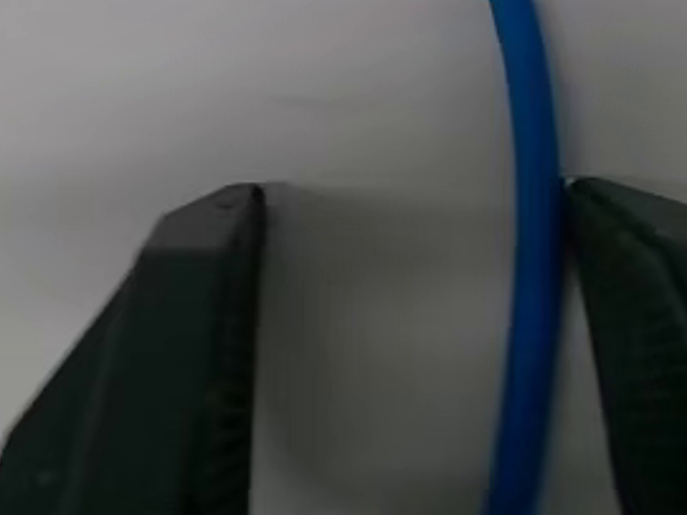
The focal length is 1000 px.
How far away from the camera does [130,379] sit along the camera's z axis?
6.8cm

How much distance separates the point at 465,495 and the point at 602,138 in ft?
0.120

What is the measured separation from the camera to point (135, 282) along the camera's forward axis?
7.5 cm

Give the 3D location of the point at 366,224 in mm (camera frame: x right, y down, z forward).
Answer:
(2, -3, 100)

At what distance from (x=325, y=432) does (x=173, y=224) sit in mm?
27

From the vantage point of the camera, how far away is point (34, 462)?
0.066m

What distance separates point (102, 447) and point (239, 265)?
0.81 inches

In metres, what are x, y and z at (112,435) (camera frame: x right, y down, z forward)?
(-0.015, 0.011, 0.066)

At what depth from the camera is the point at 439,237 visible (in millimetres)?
100

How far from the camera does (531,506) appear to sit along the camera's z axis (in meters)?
0.093

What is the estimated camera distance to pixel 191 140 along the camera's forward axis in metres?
0.103

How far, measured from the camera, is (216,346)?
0.071 m

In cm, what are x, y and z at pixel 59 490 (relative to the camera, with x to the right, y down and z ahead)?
(-1.8, 1.5, 6.5)

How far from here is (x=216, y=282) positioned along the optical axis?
7.5 cm

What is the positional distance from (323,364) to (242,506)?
2.2 cm

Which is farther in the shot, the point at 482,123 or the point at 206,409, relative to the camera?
the point at 482,123

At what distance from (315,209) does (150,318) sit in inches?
1.25

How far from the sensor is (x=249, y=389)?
83mm

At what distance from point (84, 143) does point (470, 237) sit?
0.041 m

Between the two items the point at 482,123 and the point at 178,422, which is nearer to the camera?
the point at 178,422
